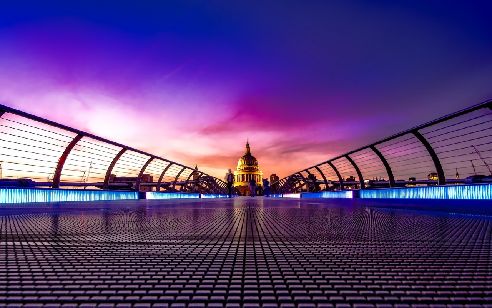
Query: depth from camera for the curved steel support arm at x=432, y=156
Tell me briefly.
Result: Its depth is about 15.0ft.
